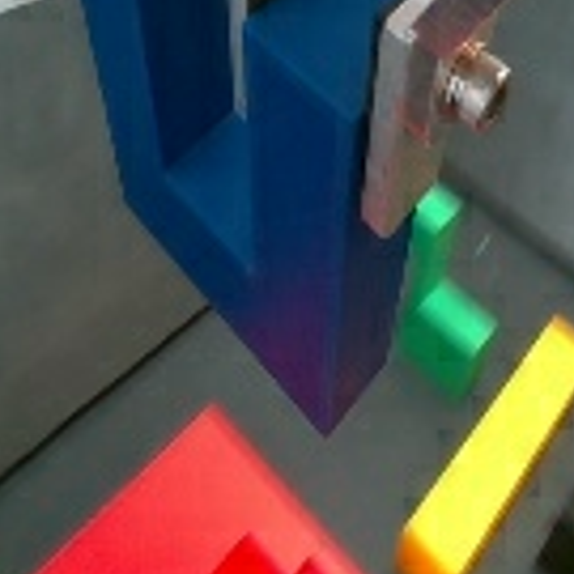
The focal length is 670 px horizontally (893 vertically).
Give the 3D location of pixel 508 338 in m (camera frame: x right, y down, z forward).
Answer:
(0.185, 0.032, 0.557)

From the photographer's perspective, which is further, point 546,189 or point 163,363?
point 546,189

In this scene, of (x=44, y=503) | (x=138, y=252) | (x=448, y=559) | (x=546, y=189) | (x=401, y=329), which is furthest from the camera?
(x=546, y=189)

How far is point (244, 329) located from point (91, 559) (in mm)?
199

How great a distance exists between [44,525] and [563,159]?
501 mm

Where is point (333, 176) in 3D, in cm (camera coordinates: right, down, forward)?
(0.9, -1.7, 13.5)

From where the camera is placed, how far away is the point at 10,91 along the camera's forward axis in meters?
0.438

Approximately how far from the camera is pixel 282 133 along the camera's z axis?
0.142 metres

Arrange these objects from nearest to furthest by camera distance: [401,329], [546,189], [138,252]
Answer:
[138,252]
[401,329]
[546,189]

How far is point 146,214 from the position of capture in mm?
224

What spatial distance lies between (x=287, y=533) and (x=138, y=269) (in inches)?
7.75

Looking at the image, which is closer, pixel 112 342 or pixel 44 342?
pixel 44 342

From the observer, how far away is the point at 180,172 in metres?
0.203

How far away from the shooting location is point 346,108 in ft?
0.409

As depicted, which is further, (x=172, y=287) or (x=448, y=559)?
(x=172, y=287)

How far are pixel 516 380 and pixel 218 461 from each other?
0.224m

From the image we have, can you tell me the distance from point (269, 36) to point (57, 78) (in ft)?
1.203

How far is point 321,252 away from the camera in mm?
152

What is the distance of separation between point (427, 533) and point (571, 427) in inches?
6.86

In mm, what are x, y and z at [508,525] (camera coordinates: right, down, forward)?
(151, 122, 457)

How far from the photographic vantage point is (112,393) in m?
0.482

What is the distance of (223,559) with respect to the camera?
363mm

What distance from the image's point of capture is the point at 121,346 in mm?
483
